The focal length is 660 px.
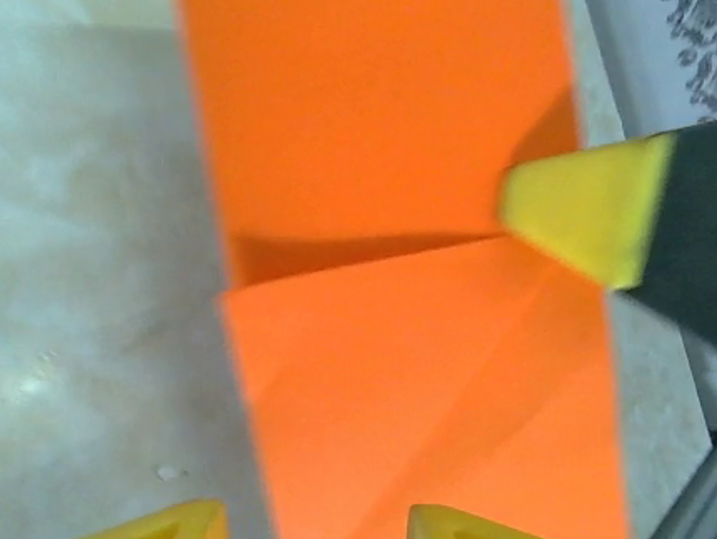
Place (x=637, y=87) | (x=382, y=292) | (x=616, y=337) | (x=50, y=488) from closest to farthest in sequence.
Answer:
(x=382, y=292)
(x=50, y=488)
(x=616, y=337)
(x=637, y=87)

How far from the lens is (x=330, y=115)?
17.0 centimetres

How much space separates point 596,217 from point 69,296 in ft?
0.517

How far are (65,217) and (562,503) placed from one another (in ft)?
0.571

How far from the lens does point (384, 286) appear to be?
0.169m

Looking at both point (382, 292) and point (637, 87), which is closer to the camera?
point (382, 292)

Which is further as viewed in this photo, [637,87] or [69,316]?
[637,87]

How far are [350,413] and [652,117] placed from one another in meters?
0.545

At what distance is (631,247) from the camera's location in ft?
0.465

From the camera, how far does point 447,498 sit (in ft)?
0.580

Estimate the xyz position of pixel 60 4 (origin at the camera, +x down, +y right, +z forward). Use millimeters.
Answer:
(-93, -104, 225)

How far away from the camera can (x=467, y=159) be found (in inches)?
6.60

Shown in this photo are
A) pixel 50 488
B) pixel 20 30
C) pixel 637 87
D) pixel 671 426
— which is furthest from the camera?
pixel 637 87

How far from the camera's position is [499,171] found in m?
0.167

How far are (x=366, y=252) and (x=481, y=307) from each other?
0.033 m

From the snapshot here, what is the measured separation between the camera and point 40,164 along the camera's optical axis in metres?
0.208

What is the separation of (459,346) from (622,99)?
51.5cm

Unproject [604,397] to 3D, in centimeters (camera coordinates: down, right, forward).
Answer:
(3.3, 6.4, 17.3)

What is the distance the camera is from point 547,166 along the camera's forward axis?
0.156 m

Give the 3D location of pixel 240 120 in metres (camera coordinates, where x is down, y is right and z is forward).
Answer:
(-0.039, -0.031, 0.173)

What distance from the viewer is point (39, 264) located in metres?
0.201

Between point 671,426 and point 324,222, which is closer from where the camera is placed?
point 324,222

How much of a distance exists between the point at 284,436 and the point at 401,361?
3.8 cm
